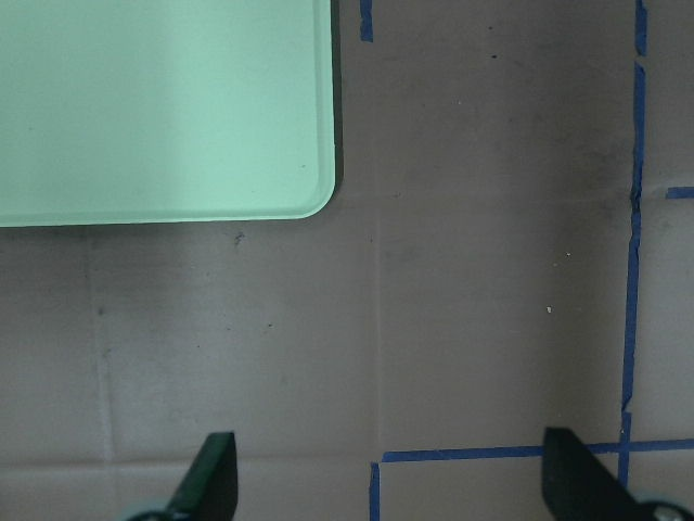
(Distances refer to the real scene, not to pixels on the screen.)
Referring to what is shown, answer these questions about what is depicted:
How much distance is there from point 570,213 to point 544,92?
108 mm

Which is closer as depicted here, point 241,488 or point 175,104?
point 175,104

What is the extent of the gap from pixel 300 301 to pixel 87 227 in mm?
196

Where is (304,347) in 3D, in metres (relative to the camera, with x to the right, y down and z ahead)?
(-0.041, 0.079, 0.456)

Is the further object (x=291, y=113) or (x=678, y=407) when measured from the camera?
(x=678, y=407)

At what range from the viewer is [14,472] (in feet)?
1.515

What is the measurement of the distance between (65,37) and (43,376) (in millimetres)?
294

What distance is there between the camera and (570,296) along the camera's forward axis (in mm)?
458

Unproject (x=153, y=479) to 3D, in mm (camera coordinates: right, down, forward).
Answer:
(-181, 202, 466)

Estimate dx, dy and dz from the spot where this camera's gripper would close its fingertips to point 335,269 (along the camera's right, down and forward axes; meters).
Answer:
(-0.024, -0.049, 0.289)

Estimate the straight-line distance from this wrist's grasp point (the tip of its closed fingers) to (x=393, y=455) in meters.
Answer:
0.334

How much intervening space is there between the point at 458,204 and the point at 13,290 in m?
0.399

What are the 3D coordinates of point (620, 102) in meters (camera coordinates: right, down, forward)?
(0.237, -0.138, 0.440)

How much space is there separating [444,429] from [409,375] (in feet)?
0.203

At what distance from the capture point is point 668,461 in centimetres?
47.9

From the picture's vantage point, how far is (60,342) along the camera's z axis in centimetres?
44.9

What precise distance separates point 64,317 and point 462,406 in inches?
14.47

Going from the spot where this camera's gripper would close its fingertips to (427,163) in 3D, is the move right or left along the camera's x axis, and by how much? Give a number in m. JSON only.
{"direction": "right", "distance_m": 0.057}

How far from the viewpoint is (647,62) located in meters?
0.437

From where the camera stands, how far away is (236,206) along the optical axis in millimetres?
439

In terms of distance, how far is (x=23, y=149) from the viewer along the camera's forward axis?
16.79 inches

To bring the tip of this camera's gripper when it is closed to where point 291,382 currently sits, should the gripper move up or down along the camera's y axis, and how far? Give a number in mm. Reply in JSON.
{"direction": "down", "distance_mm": 53}

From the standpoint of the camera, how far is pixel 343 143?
17.20 inches

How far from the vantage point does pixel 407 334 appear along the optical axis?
0.457 meters

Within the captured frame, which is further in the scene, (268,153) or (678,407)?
(678,407)
